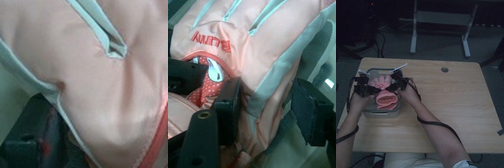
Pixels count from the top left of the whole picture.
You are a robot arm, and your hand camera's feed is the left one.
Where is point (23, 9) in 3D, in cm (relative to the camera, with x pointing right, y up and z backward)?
(-1.5, 1.9, -8.2)

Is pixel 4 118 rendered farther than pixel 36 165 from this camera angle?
Yes

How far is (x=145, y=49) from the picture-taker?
0.083 meters

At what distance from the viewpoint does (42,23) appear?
0.267 ft

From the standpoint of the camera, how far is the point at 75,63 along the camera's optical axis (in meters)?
0.081

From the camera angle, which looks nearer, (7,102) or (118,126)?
(118,126)

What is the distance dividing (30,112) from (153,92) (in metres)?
0.033

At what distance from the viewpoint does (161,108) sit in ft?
0.272

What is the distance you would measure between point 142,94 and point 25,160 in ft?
0.115

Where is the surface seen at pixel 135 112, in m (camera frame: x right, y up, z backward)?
(0.014, -0.008, -0.083)

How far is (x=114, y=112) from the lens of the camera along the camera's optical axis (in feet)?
0.270

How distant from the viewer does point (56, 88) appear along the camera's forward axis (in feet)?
0.270

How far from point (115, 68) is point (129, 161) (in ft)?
0.086

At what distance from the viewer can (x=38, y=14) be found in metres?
0.082

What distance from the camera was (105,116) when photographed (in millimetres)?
82

